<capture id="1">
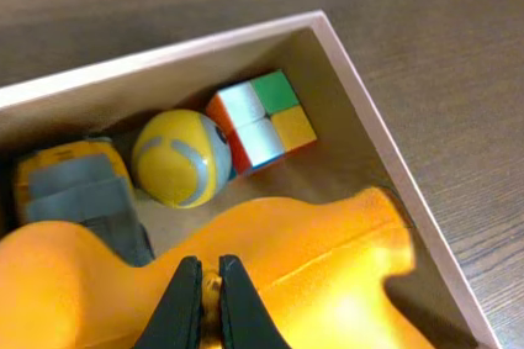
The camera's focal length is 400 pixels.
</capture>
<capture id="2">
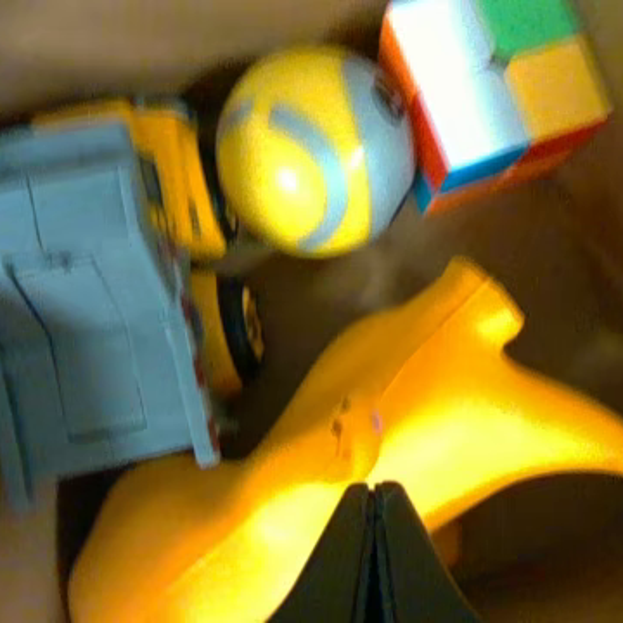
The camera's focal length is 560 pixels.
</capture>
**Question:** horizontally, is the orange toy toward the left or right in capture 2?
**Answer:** Right

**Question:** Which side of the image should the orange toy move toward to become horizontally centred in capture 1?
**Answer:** Right

